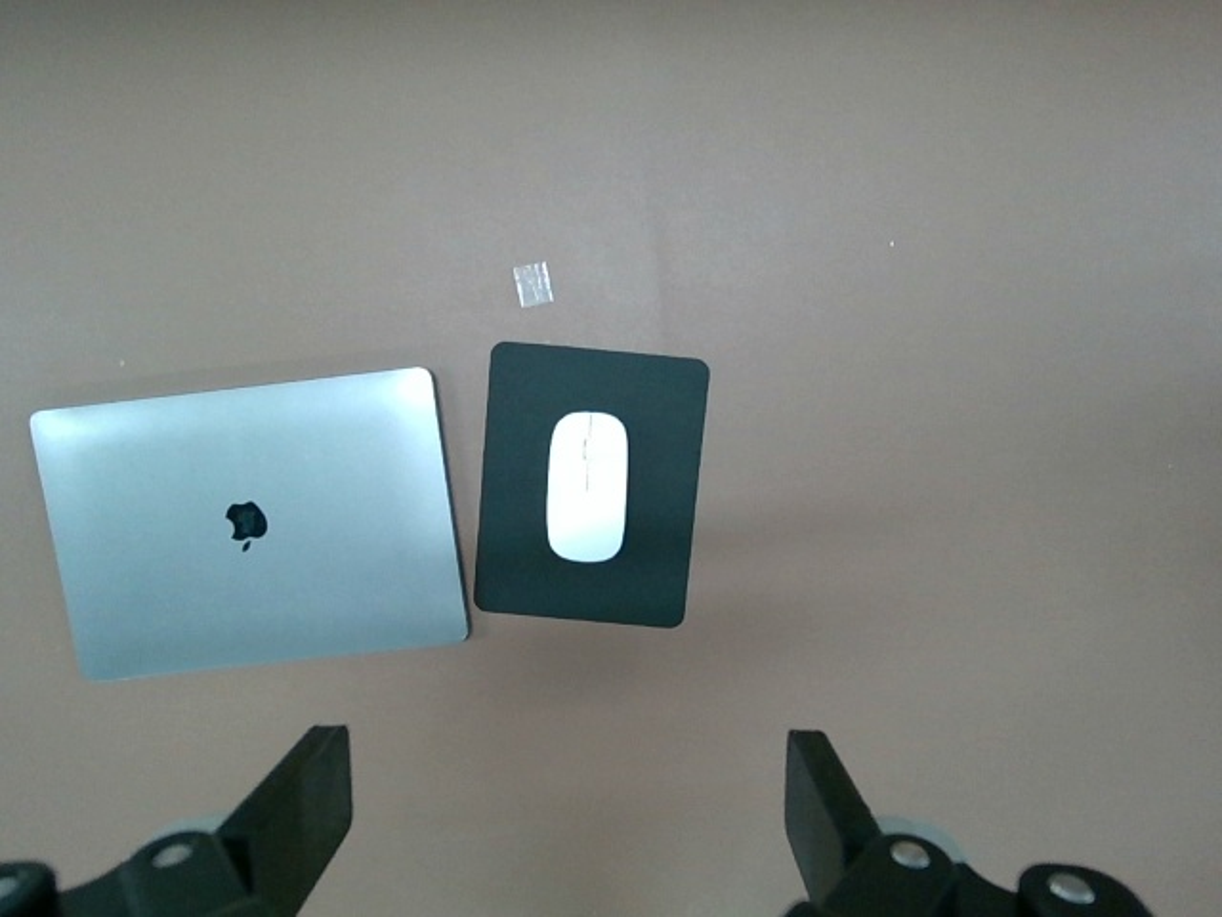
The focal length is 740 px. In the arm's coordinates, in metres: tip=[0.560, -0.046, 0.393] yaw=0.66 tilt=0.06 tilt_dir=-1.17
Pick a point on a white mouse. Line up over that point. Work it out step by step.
White mouse: at (587, 459)
Spot straight below the gripper: (611, 474)
Error right in the picture ≈ -0.018 m
Error up in the picture ≈ 0.011 m
Picture right, in the arm's axes = (cos(yaw), sin(yaw)) = (cos(0.66), sin(0.66)) = (0.790, 0.613)
Picture up, in the arm's axes = (-sin(yaw), cos(yaw)) = (-0.613, 0.790)
Move = error right × picture right + error up × picture up = -0.018 × (0.790, 0.613) + 0.011 × (-0.613, 0.790) = (-0.021, -0.002) m
Goal = tip + move = (0.560, -0.046) + (-0.021, -0.002) = (0.539, -0.048) m
Length of the move = √((-0.021)² + (-0.002)²) = 0.021 m
Already lined up (within 0.02 m)? 0.021 ≥ 0.02, so no
